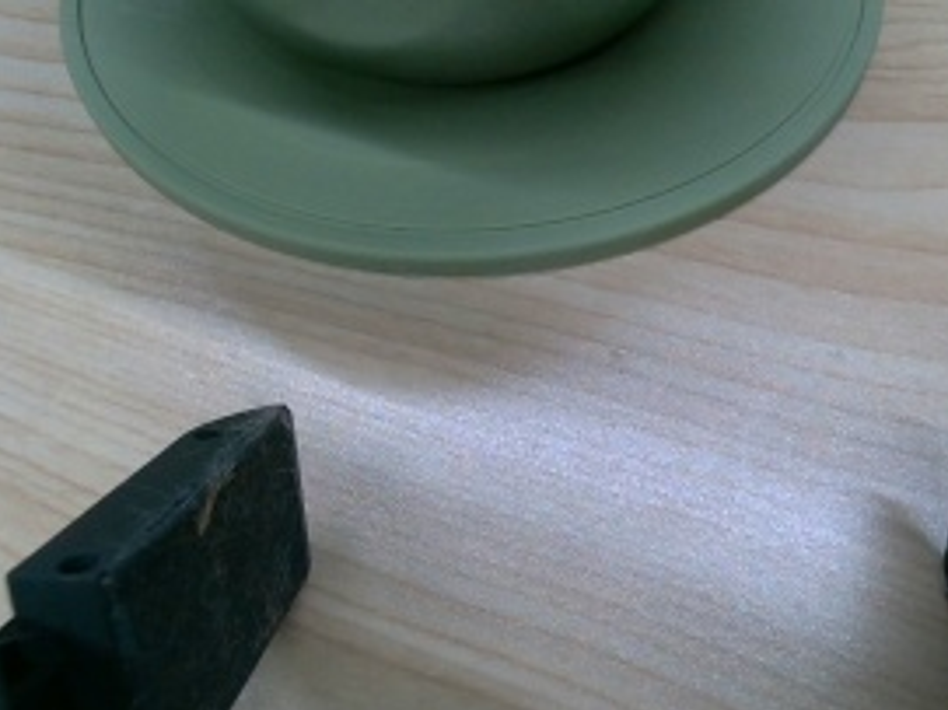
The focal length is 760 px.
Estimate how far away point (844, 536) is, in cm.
10.2
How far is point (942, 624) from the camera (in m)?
0.10
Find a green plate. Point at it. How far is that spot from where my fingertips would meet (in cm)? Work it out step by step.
Where the fingertips would meet: at (625, 463), depth ≈ 11.2 cm
Green plate: at (533, 173), depth ≈ 12.5 cm
Ahead = object depth - fingertip depth = 12.5 - 11.2 = 1.3 cm
Right of the fingertips ≈ -1.4 cm
Down from the fingertips ≈ -4.7 cm
Distance = √(ahead² + right² + down²) = √(1.3² + (-1.4)² + (-4.7)²) = 5.1 cm
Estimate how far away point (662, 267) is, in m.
0.12
